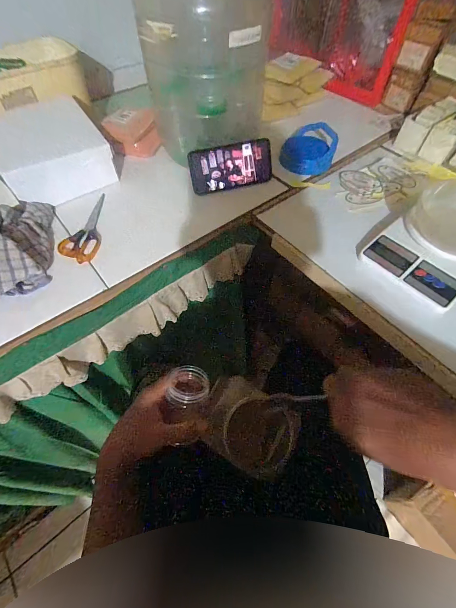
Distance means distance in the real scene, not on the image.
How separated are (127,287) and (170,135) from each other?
321mm

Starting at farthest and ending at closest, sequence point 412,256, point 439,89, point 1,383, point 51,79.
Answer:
point 439,89 > point 51,79 > point 412,256 > point 1,383

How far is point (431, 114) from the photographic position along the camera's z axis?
1.961 feet

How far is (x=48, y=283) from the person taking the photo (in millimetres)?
442

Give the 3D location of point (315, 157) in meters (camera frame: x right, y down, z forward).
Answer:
(0.181, -0.305, 0.587)

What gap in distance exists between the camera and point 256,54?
47.5 cm

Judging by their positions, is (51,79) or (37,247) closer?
(37,247)

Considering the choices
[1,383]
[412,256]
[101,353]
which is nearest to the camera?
[1,383]

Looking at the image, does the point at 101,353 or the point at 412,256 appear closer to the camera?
the point at 412,256

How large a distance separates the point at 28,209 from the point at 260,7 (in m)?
0.494

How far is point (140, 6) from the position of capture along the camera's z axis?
41.4 cm

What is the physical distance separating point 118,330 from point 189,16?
1.645 feet

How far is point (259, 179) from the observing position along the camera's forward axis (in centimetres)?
57.2

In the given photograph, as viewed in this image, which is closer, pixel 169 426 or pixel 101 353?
pixel 169 426

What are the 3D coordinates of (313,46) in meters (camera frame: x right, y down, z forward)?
(0.230, -0.693, 0.762)

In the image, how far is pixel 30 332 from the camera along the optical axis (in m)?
0.402

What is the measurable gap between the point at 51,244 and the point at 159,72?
1.115ft

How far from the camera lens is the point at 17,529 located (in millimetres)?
829

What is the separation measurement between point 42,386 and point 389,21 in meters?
1.061

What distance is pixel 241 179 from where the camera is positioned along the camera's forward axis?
561mm

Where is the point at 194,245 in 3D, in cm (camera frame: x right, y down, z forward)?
(-5.9, -10.4, 49.7)

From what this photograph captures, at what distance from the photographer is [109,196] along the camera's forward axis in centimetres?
55.2

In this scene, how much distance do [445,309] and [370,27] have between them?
72.7cm
